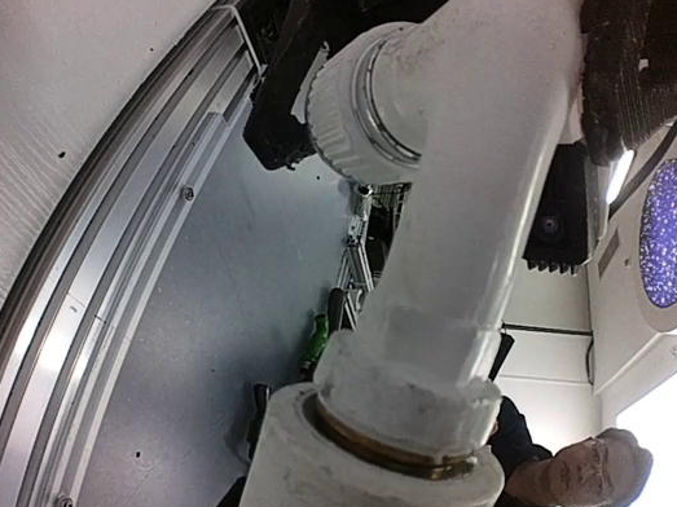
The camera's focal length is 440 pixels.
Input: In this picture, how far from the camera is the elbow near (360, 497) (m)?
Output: 0.051 m or so.
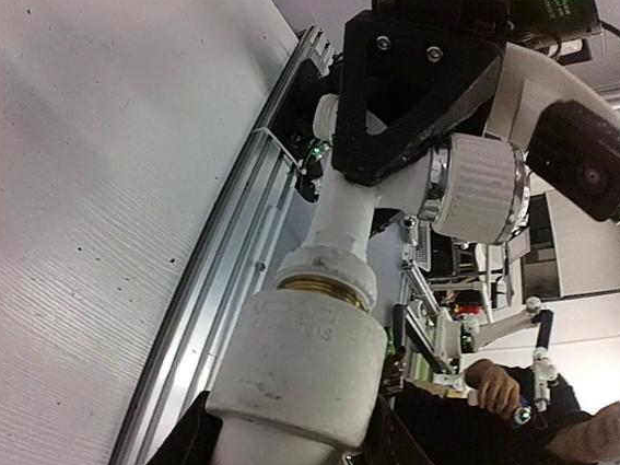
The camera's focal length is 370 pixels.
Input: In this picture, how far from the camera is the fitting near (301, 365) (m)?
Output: 0.069 m or so.
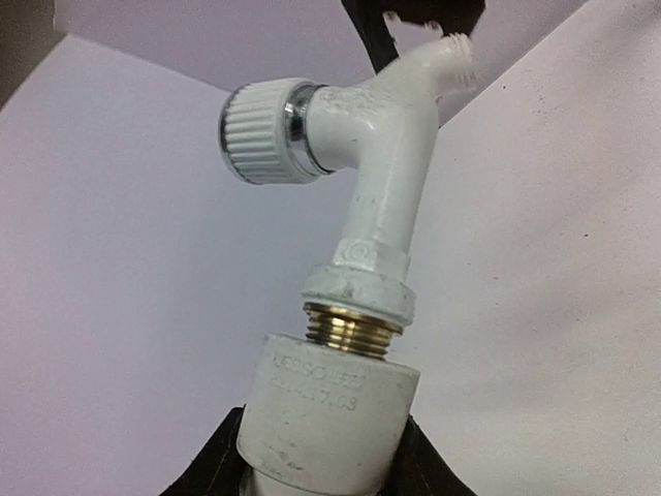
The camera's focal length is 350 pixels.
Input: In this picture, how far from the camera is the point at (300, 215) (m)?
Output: 0.738 m or so.
